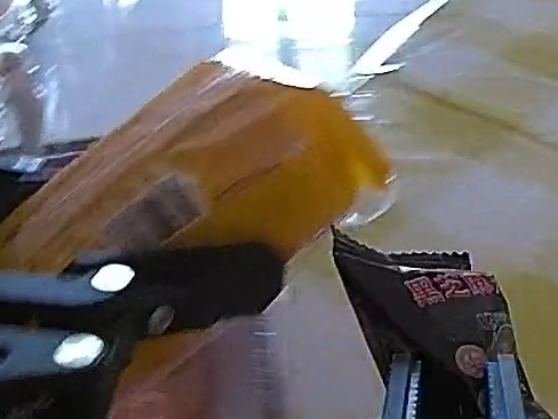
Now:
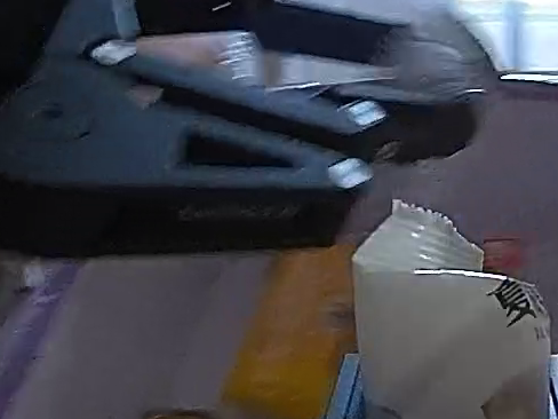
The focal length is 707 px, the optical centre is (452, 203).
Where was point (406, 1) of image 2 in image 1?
[174, 47]
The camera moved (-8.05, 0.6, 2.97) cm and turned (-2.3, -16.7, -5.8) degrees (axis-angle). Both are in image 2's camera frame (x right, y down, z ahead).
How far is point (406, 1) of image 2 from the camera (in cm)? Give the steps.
Match in image 1: (174, 47)
Lens distortion: too large to triangulate
Depth: about 234.9 cm
